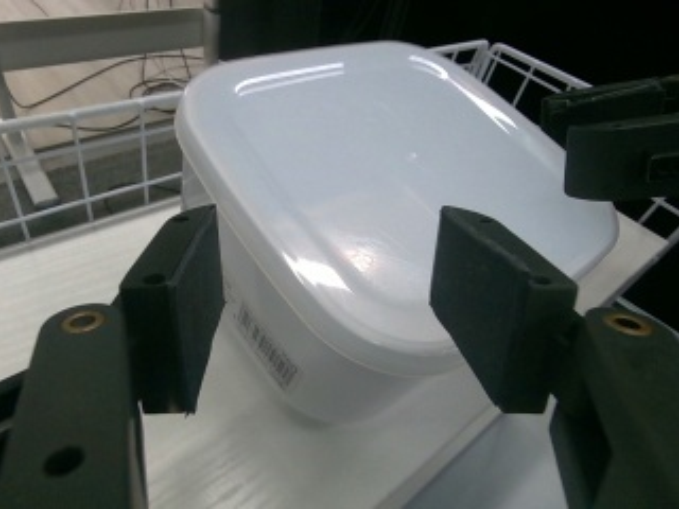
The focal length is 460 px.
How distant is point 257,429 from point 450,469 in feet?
0.879

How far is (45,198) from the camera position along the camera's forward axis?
1.332 m

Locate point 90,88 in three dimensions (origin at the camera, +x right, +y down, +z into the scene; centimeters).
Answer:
(-103.4, -69.2, 181.4)

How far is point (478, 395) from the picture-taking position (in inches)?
6.70

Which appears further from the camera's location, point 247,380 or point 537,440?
point 537,440

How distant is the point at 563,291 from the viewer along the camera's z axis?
67 mm

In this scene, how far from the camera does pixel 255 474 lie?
0.133m

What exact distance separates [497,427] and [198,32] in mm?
1432

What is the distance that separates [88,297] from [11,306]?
2.5 cm

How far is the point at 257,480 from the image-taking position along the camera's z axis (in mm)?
132

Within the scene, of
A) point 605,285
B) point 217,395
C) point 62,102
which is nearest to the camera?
point 217,395

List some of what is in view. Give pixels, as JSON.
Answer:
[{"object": "wire basket", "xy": [7, 160]}, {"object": "white lidded container", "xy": [378, 191]}]

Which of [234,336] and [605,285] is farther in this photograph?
[605,285]

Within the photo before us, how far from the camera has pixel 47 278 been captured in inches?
6.48

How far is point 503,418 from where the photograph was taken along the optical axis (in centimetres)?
40.2

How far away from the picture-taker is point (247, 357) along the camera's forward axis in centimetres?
15.9

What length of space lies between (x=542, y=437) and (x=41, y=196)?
4.816 feet

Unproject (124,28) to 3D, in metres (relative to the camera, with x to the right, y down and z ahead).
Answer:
(-0.650, -0.682, 1.327)
